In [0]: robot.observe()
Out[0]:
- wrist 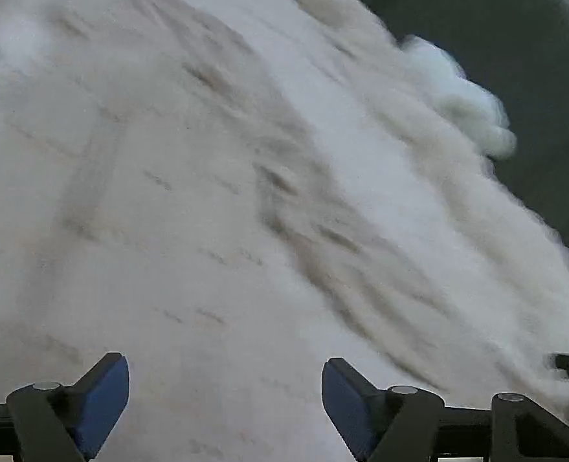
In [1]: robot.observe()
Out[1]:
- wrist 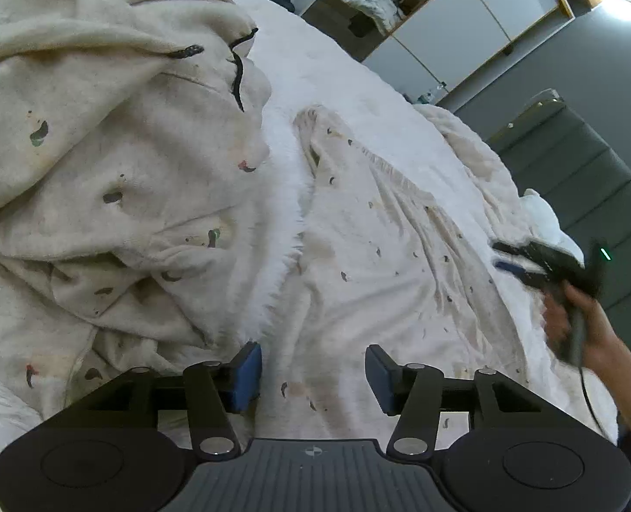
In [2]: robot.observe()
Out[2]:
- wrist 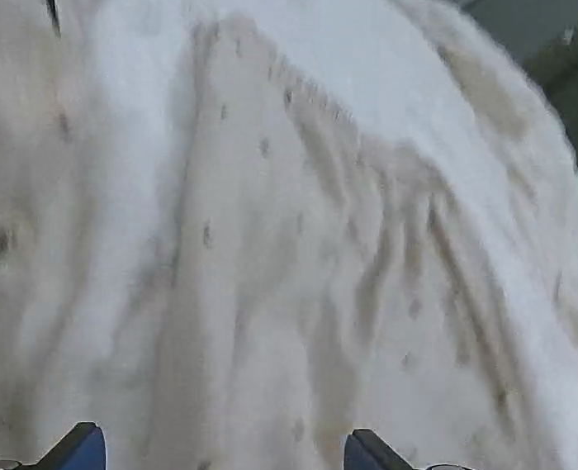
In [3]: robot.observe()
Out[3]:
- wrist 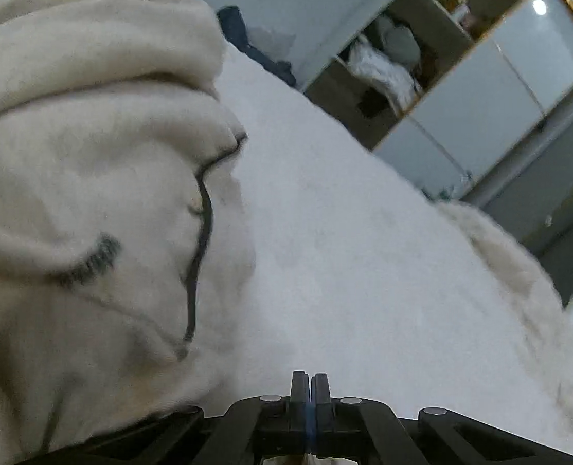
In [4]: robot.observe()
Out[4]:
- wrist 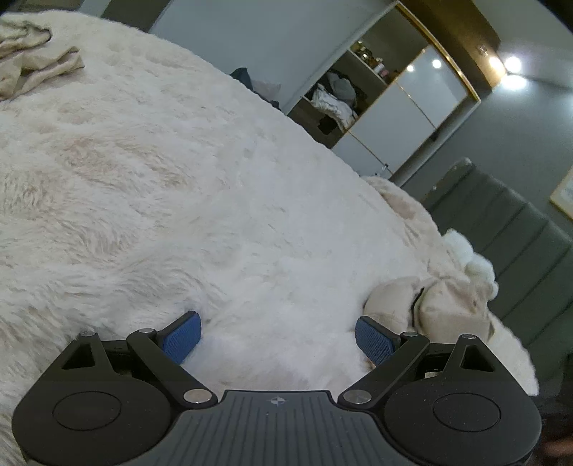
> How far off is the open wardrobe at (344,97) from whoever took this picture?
209.8 centimeters
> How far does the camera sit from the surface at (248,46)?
194.8 centimeters
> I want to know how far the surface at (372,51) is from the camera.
190.3 centimeters
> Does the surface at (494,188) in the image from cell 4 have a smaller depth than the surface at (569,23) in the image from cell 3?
yes
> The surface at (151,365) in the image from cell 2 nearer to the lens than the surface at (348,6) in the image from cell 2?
yes
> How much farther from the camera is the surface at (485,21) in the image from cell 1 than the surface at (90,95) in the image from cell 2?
94.4 centimeters
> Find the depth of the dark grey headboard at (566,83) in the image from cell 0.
111.1 centimeters
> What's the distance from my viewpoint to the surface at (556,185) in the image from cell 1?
102.1 centimeters
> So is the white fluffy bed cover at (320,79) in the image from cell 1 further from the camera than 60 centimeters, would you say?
no
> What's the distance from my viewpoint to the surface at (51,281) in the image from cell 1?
8.7 centimeters
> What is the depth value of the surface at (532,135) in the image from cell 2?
102.4 centimeters
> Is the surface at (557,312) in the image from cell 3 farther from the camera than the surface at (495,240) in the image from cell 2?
yes
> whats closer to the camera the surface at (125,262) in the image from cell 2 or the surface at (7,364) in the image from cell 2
the surface at (7,364) in the image from cell 2
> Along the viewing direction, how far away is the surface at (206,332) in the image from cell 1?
13.3 centimeters
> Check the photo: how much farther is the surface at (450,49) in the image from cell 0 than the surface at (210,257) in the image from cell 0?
102.1 centimeters
